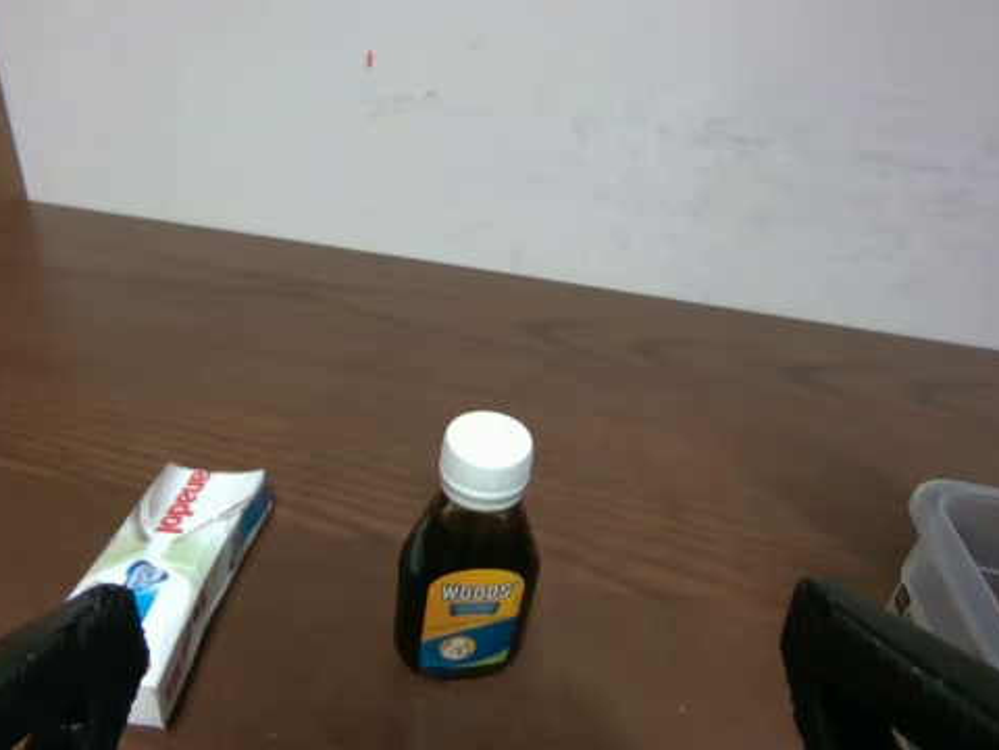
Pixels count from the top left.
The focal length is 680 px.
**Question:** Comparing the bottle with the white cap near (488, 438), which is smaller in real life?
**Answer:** the white cap

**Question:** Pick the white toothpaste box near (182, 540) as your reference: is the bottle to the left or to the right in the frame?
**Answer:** right

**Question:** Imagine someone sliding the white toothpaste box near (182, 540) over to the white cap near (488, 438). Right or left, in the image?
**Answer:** right

